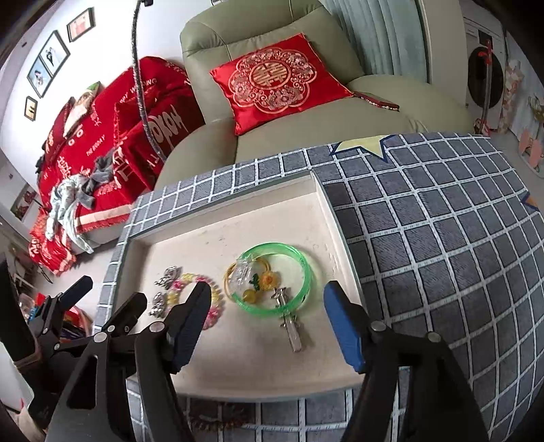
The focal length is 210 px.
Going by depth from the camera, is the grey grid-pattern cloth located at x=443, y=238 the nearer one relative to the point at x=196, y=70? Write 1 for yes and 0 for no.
1

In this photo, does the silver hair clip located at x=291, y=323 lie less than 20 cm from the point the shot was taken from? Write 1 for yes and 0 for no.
1

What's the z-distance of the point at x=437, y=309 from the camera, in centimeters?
12.9 cm

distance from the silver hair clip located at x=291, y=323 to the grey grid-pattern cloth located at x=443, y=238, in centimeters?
17.5 cm

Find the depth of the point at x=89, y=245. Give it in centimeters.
102.9 cm

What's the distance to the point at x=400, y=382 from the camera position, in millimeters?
107 mm

